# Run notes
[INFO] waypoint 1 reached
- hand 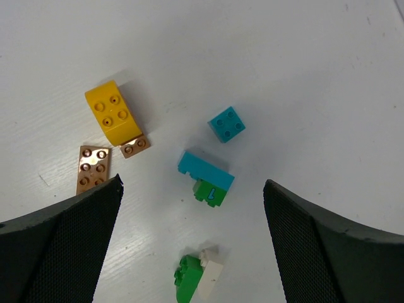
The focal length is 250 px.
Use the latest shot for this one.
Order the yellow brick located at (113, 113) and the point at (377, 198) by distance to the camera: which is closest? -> yellow brick located at (113, 113)
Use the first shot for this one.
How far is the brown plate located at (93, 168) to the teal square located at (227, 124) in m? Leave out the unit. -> 0.160
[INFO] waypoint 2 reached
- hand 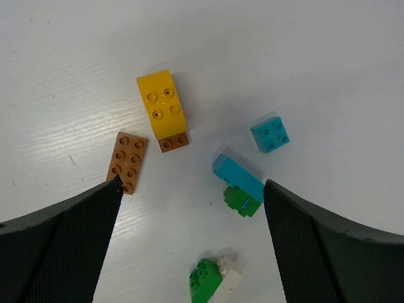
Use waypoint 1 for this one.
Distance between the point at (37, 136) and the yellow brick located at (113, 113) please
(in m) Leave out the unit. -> 0.107
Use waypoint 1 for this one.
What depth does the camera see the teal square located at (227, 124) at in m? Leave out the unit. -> 0.288
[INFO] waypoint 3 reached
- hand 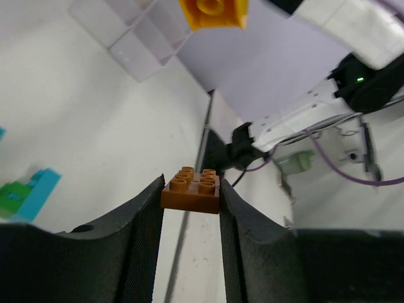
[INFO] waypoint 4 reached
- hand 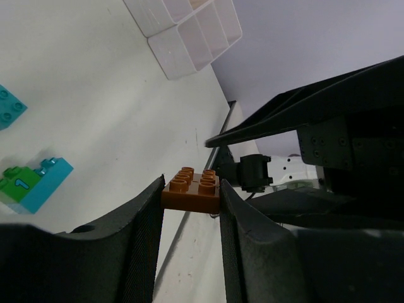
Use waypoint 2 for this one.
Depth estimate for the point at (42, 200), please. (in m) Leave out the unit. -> 0.264
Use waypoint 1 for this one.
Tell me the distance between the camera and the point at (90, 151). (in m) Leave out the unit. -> 0.277
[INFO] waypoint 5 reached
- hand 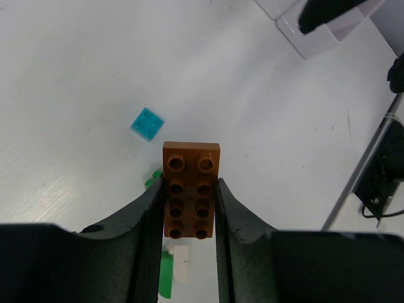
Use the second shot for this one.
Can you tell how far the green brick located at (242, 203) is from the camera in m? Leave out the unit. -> 0.267
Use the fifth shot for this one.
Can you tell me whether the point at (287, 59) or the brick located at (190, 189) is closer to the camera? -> brick located at (190, 189)
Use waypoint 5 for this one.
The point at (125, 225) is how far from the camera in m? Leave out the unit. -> 0.078
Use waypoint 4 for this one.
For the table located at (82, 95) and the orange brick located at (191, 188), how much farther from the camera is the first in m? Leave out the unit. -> 0.200
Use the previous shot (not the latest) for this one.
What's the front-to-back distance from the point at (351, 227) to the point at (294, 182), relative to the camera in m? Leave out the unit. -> 0.367
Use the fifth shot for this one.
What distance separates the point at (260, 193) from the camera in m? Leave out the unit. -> 0.390
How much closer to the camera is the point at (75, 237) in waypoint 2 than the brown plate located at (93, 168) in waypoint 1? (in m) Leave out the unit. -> 0.182
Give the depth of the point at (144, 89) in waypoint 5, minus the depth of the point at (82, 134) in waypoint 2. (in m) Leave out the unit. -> 0.075
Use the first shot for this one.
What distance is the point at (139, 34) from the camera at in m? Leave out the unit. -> 0.285
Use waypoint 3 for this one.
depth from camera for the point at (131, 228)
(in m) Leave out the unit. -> 0.078
